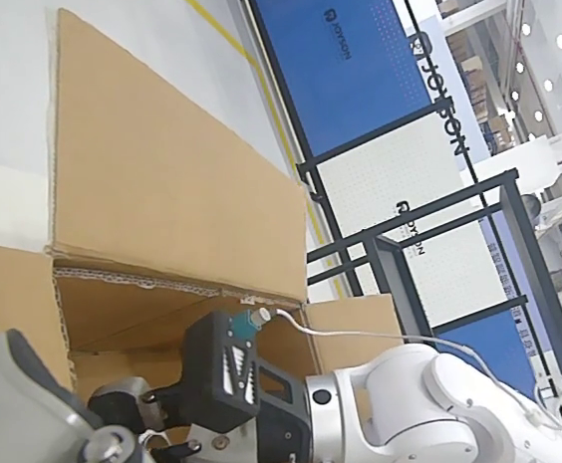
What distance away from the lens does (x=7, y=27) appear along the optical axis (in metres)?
1.505

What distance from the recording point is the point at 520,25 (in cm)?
546.7

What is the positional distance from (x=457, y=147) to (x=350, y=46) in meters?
0.989

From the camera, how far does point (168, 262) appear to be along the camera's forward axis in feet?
0.915

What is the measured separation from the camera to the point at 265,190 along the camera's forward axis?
0.395 metres

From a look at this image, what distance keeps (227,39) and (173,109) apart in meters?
3.039

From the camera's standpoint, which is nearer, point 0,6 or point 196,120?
point 196,120

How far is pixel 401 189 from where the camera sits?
123.47 inches

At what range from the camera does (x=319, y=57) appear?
3.453m

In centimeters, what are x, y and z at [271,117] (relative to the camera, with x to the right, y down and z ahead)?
(-5.0, -73.1, 334.6)

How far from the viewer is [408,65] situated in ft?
10.472

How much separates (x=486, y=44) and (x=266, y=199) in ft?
20.269

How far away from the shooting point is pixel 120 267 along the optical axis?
25.3cm

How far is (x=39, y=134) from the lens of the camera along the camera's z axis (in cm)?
143.6

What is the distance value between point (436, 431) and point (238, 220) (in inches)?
8.09

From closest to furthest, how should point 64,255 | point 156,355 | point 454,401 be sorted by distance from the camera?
point 64,255 < point 454,401 < point 156,355

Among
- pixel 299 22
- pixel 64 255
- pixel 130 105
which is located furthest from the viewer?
pixel 299 22

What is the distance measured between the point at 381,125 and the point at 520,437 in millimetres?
3080

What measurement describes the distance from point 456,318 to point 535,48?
13.721ft

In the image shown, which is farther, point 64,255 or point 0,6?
point 0,6

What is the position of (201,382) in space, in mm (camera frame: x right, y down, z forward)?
(-43, 80, 257)

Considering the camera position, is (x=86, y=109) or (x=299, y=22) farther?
(x=299, y=22)

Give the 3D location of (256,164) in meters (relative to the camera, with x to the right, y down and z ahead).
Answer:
(-0.017, -0.050, 0.389)
